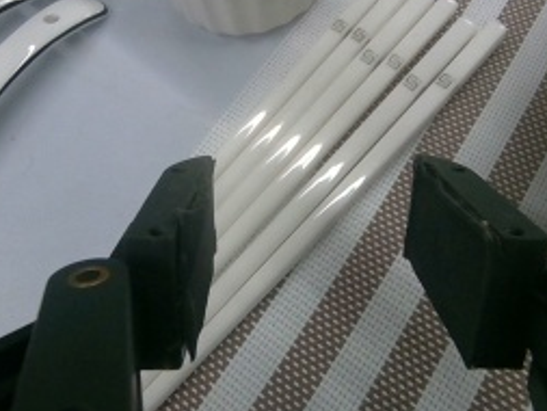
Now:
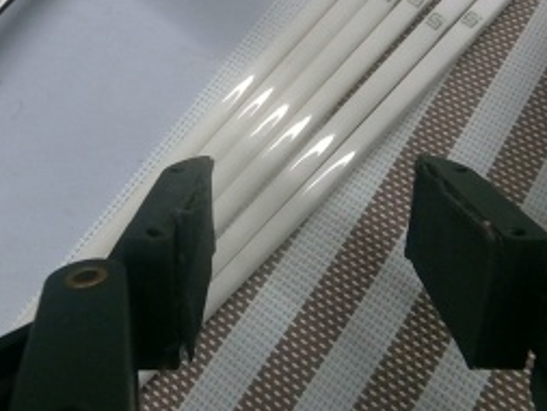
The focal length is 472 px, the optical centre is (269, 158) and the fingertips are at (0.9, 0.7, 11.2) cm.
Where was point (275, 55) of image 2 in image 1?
[268, 110]
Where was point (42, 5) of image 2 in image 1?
[54, 67]
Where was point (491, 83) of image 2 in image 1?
[466, 139]
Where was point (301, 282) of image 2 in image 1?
[301, 314]
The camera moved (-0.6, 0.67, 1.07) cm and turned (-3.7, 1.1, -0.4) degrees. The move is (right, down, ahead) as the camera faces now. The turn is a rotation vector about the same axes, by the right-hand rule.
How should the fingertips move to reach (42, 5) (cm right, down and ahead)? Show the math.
In image 1: (54, 67)
Lens distortion: small
Corrected for the turn = (54, 67) rotated by (3.7, -1.1, 0.4) degrees = (40, 32)
Parallax in y = 32 - 5 = 27 px
Pixels from centre = 32 - 158 = -126 px
Depth = (focal length × move down - pixels from centre × move ahead) / parallax = (472 × 0.67 - (-126) × 1.07) / 27 = (316.24 - (-134.82)) / 27 = 451.06 / 27 = 16.7 cm
Right of the camera = (x - centre x) × depth / focal length = (42 - 269) × 16.7 / 472 = -8.0 cm
Down from the camera = (y - centre y) × depth / focal length = (5 - 158) × 16.7 / 472 = -5.4 cm
Offset = (right, down, depth) - fingertips = (-8.0, -5.4, 16.7) - (0.9, 0.7, 11.2) = (-8.9, -6.1, 5.5) cm
Between the fingers? no
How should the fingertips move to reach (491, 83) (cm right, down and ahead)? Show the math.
In image 1: (466, 139)
Lens distortion: small
Corrected for the turn = (466, 139) rotated by (3.7, -1.1, 0.4) degrees = (457, 110)
Parallax in x = 457 - 491 = -34 px
Pixels from centre = 457 - 269 = 188 px
Depth = (focal length × move right - pixels from centre × move ahead) / parallax = (472 × (-0.6) - 188 × 1.07) / (-34) = (-283.2 - 201.16) / (-34) = -484.36 / (-34) = 14.2 cm
Right of the camera = (x - centre x) × depth / focal length = (491 - 269) × 14.2 / 472 = 6.7 cm
Down from the camera = (y - centre y) × depth / focal length = (83 - 158) × 14.2 / 472 = -2.3 cm
Offset = (right, down, depth) - fingertips = (6.7, -2.3, 14.2) - (0.9, 0.7, 11.2) = (5.8, -3.0, 3.0) cm
Between the fingers? no
